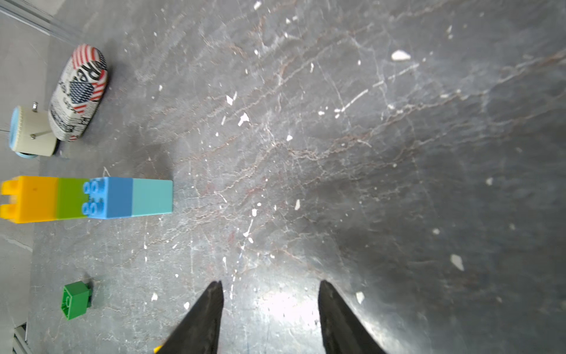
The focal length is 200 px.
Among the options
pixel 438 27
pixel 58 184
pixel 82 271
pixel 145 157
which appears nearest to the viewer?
pixel 438 27

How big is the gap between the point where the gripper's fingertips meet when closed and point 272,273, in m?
0.050

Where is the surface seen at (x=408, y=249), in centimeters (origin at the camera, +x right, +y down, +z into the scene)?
(7.2, 3.6, 10.5)

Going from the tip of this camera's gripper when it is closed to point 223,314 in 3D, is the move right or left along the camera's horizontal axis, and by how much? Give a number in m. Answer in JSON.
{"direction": "left", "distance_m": 0.041}

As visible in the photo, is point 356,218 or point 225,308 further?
point 225,308

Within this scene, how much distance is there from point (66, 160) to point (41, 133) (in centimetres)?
6.2

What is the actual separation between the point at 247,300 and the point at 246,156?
10.4 cm

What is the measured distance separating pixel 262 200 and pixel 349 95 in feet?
0.295

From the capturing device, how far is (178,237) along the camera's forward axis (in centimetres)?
19.7

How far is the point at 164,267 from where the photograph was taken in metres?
0.205

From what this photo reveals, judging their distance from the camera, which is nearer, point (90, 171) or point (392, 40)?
point (392, 40)

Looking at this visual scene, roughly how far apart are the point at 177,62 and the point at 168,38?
0.129ft

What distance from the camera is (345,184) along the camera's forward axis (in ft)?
0.402

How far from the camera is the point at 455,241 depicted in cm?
9.6

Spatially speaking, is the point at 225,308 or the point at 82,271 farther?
the point at 82,271

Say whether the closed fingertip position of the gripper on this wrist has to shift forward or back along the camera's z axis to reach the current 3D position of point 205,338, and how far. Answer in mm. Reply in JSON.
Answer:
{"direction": "back", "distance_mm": 21}

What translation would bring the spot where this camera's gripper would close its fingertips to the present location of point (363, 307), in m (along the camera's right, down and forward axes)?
(0.052, 0.019, 0.018)

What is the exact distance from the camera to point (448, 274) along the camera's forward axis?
0.097m

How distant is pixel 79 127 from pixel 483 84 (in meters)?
0.462

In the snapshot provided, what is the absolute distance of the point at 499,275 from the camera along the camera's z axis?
0.290 ft

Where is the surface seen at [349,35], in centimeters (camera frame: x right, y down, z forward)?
(5.0, -8.5, 12.7)

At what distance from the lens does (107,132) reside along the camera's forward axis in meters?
0.287

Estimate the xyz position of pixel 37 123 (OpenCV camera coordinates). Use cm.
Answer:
(-42.7, -9.2, 35.9)

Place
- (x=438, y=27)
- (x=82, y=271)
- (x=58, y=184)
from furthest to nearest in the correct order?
(x=82, y=271), (x=58, y=184), (x=438, y=27)

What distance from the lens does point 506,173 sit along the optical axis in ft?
0.293

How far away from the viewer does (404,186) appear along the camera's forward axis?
4.24 inches

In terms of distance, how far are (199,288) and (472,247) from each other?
191 millimetres
